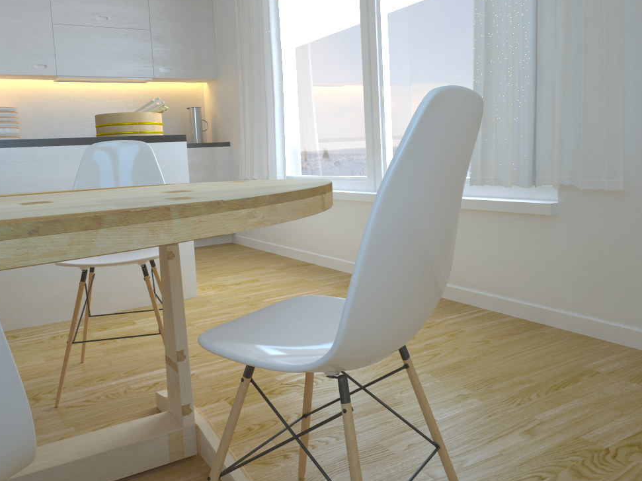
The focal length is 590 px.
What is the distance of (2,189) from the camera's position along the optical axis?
9.41ft

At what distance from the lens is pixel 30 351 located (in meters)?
2.60

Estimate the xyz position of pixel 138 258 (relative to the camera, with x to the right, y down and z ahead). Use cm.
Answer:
(-68, 7, 217)

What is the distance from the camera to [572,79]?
224 cm

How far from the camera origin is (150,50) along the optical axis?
5097mm

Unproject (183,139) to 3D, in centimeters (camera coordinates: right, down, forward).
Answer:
(-79, -58, 331)

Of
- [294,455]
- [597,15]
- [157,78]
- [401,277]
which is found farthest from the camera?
[157,78]

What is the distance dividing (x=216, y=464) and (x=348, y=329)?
46cm

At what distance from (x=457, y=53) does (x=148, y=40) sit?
3.18m

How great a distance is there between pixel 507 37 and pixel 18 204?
204 centimetres

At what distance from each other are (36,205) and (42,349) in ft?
5.38

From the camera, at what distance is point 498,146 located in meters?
2.55

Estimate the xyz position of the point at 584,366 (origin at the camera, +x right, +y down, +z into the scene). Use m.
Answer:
(0.94, 0.45, 2.12)

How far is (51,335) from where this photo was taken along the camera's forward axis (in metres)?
2.83

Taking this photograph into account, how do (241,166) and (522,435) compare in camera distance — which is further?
(241,166)

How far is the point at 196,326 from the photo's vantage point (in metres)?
2.86

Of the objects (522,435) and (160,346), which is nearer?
(522,435)

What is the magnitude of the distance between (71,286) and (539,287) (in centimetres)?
233

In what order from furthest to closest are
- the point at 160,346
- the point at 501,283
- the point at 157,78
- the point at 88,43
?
the point at 157,78 > the point at 88,43 > the point at 501,283 > the point at 160,346

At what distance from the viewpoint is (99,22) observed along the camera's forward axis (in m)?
4.85

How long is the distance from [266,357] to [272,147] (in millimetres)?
3590

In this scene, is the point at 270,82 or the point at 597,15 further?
the point at 270,82

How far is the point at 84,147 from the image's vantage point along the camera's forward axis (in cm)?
304
